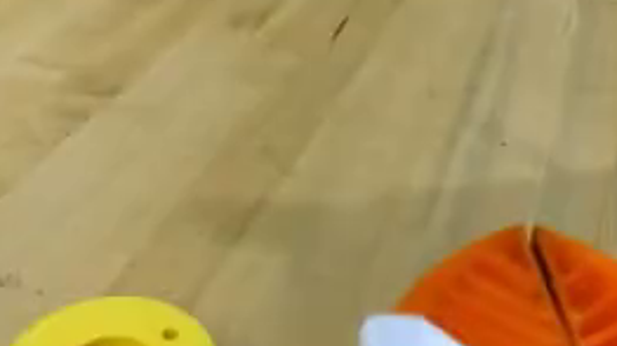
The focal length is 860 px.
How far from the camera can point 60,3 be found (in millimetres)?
707

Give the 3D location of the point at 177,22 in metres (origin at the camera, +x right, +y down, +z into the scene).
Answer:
(-0.103, -0.119, 0.688)

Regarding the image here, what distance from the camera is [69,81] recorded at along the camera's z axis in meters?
0.60

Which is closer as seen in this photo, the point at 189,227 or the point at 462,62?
the point at 189,227

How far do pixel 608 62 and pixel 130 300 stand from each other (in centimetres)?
44.0

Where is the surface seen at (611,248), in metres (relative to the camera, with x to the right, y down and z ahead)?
(0.166, 0.042, 0.467)

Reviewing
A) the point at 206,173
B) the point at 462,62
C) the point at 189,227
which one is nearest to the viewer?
the point at 189,227

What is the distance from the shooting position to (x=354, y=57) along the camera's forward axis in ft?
2.13

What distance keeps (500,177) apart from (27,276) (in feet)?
0.91

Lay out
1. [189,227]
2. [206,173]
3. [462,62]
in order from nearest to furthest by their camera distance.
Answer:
1. [189,227]
2. [206,173]
3. [462,62]

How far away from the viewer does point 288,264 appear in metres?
0.44

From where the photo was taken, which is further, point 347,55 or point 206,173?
point 347,55

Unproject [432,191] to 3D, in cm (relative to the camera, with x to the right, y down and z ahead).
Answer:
(7.3, 1.1, 50.6)

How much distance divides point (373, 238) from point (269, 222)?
0.06 metres

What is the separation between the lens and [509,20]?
725 mm

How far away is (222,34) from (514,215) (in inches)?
11.57

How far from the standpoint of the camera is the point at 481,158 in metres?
0.54

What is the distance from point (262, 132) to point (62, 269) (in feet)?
0.56

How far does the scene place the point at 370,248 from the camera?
1.501ft

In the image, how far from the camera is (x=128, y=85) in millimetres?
597

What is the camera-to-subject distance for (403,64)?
25.31 inches

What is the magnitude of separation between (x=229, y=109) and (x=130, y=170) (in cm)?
9.5
